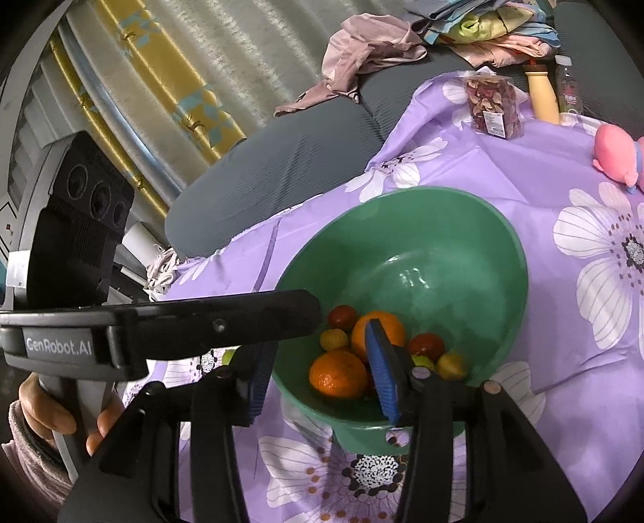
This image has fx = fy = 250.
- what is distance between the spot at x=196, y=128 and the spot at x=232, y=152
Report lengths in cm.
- ~43.8cm.
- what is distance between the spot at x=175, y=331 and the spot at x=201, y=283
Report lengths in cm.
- ~56.5cm.
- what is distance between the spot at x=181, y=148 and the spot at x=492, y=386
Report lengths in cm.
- ~127.2cm.
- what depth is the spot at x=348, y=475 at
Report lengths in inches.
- ~4.9in.
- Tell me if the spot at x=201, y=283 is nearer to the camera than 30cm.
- No.
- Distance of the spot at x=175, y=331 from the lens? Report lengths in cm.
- ~6.0cm.
